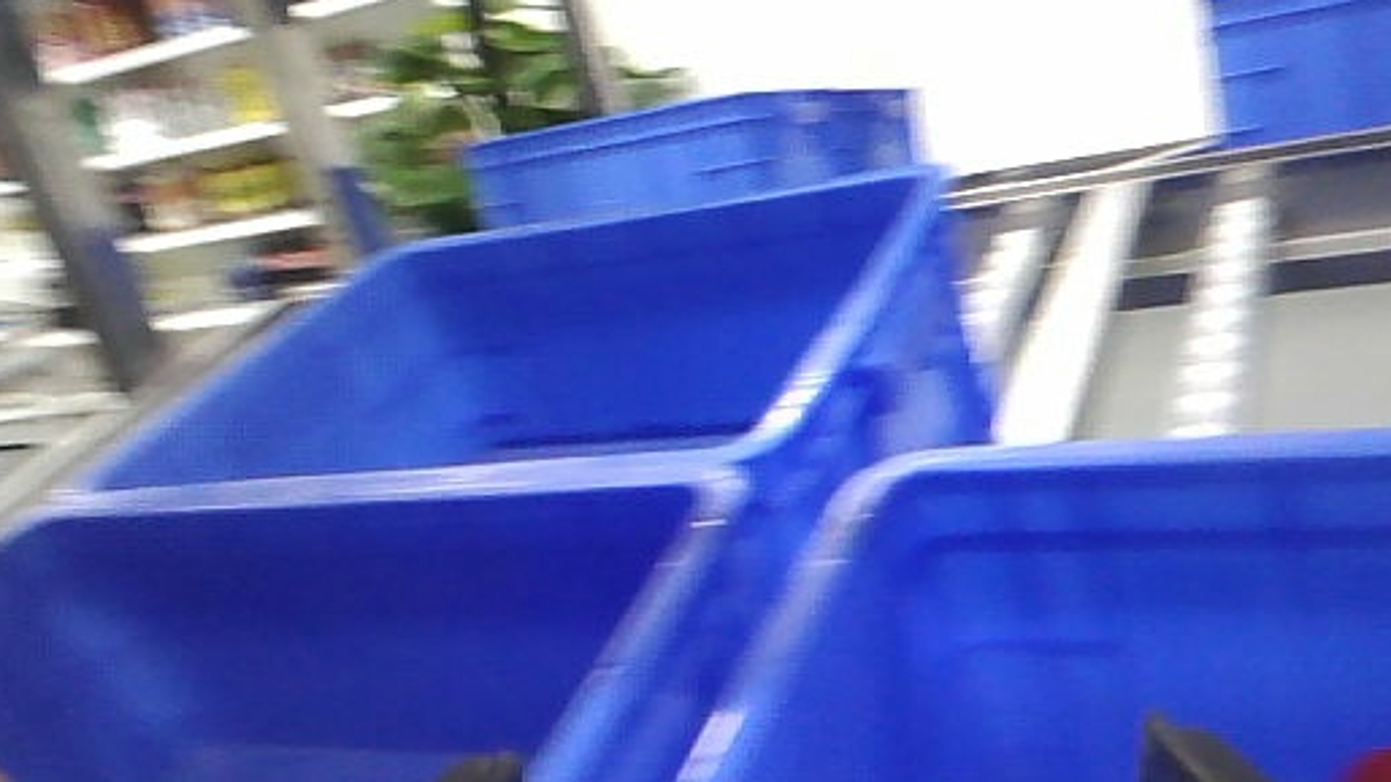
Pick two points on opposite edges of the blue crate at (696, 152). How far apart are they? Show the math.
Physical size: about 63.2 cm
Opposite edges: (477, 192), (909, 115)
Size in the image = sqrt((909 - 477)^2 + (192 - 115)^2) = 439 px
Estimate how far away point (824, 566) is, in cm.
44.4
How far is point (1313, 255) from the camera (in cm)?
102.7
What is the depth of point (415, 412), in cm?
93.4
